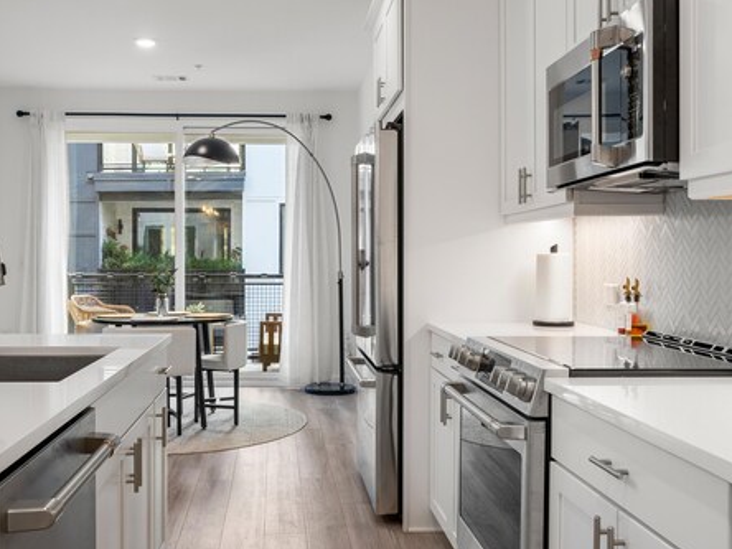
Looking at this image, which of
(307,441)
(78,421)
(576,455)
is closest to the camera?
(78,421)

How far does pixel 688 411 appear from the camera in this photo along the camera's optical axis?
152cm

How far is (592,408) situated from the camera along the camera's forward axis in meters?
1.67

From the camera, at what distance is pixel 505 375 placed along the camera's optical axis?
2200 mm

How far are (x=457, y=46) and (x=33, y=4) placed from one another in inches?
104

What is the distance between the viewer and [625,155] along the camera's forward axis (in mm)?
2068

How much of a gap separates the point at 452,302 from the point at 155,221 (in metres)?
4.35

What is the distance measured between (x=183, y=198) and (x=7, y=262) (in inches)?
64.3

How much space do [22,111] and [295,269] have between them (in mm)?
2753

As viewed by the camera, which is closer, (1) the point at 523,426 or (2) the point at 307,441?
(1) the point at 523,426

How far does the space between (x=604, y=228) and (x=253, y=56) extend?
3375 mm

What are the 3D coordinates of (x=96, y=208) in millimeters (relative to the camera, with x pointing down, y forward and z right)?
(-596, 6882, -2439)

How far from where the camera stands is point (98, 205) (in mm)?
6890

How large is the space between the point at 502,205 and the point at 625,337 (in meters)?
0.80

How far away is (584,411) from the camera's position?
5.74ft

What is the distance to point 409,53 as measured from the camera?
3.23 meters

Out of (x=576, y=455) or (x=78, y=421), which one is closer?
(x=78, y=421)

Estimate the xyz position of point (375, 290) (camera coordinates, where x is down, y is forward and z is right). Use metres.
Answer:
(0.07, 3.38, 0.04)

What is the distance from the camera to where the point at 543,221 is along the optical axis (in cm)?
323

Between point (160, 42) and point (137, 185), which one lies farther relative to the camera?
point (137, 185)

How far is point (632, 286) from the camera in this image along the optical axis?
2.90 m

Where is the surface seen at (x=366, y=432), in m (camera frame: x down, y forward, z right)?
(0.75, 3.73, 0.00)

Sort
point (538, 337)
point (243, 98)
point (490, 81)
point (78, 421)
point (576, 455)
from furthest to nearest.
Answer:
point (243, 98), point (490, 81), point (538, 337), point (576, 455), point (78, 421)
